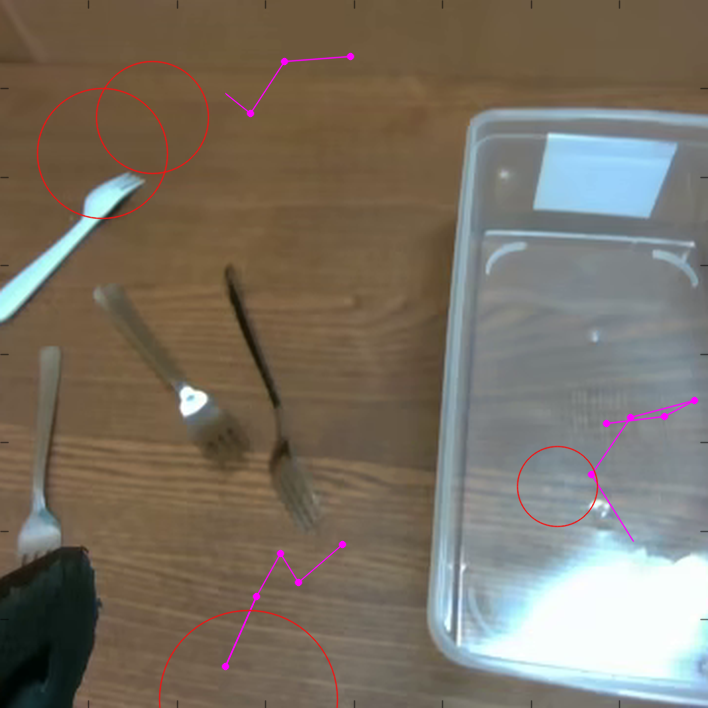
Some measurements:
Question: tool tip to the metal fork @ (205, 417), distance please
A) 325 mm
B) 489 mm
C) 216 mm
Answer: A) 325 mm

